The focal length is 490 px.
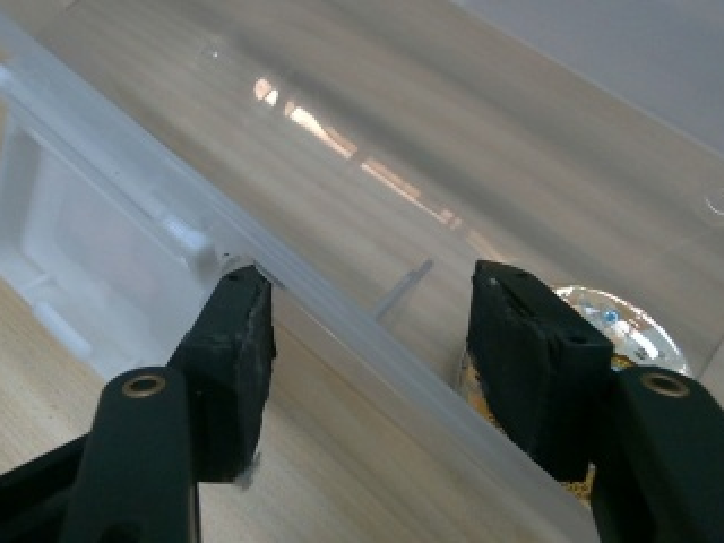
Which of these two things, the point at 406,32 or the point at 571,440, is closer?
the point at 571,440

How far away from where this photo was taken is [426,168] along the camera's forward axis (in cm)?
20.3

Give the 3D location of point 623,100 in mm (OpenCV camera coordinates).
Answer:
(112, -74, 218)

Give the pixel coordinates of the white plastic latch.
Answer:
[93, 256]

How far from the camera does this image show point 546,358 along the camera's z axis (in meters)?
0.074

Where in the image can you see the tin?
[618,329]

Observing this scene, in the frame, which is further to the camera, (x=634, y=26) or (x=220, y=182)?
(x=634, y=26)

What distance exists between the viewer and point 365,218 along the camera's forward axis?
0.640 ft

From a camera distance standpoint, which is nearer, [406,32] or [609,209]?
[609,209]

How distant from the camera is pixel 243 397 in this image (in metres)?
0.071

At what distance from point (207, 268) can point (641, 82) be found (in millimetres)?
211

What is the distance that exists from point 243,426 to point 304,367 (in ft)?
0.344

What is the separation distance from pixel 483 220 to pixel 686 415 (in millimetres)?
138

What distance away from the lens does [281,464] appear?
16.5cm

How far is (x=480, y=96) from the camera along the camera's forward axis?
8.49 inches

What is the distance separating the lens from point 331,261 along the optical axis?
0.189 metres

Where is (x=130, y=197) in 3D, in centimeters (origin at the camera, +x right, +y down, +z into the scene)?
(-5.1, -1.6, 10.6)

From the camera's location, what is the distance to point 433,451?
0.169 m
